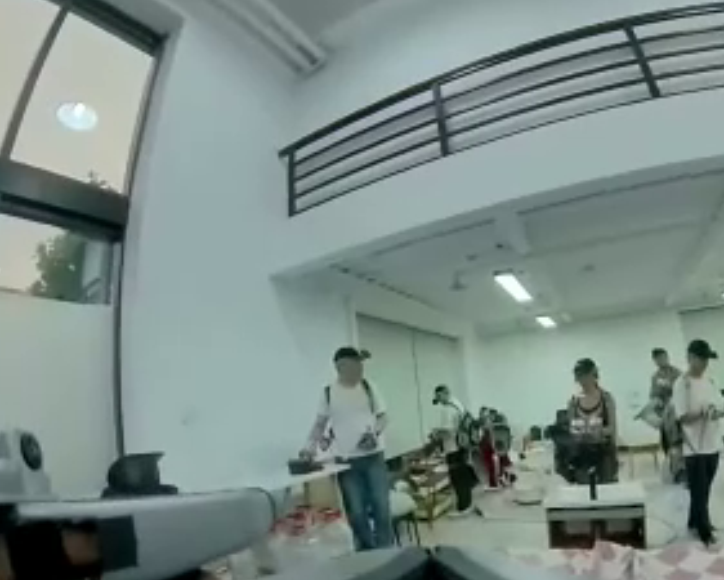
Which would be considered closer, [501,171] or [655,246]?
[501,171]

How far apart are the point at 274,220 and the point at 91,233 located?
154.3 cm

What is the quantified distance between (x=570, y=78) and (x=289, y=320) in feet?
9.913

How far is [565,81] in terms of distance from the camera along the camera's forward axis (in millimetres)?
2467

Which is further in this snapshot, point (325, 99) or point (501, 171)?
point (325, 99)

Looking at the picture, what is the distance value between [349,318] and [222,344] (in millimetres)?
1652

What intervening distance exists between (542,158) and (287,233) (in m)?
2.127

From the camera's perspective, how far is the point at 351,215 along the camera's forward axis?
3.057m

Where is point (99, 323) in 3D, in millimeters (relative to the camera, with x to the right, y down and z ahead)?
(-1813, 172, 2522)

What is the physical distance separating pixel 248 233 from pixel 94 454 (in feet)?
6.767

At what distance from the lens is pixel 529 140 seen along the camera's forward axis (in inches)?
91.87

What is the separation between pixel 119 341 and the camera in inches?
100.16

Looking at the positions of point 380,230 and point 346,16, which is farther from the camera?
point 346,16

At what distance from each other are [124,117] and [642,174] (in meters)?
3.804

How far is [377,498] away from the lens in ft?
8.477

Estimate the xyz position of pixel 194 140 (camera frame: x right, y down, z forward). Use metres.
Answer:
(-1.353, -1.211, 3.096)

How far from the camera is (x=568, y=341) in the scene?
219.66 inches

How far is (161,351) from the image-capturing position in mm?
2573

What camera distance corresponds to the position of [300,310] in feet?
12.350

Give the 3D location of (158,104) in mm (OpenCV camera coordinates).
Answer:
(-1626, -1484, 2953)

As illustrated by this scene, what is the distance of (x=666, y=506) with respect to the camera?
111.42 inches
